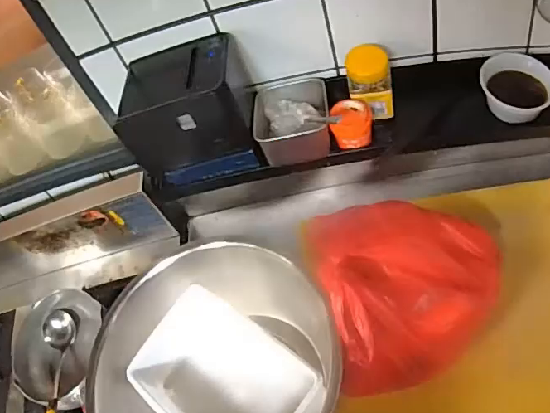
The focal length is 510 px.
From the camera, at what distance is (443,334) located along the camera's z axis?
590 millimetres

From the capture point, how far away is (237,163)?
2.427 ft

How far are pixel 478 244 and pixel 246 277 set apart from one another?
1.053 feet

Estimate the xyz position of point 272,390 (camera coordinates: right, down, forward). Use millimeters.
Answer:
(-7, 248, 659)

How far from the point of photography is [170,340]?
0.68 metres

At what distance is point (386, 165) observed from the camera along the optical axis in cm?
88.4

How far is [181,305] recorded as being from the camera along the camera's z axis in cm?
68.8

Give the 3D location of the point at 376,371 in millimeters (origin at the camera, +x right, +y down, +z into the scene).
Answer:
(129, 208, 614)

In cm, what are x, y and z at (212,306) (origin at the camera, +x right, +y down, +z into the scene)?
(-8.6, 13.3, 68.1)

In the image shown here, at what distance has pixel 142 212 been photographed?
0.86 meters

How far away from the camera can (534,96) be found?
2.224 ft

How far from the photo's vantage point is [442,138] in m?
0.74

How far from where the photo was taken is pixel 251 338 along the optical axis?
66.4 cm

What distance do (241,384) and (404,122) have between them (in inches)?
17.62
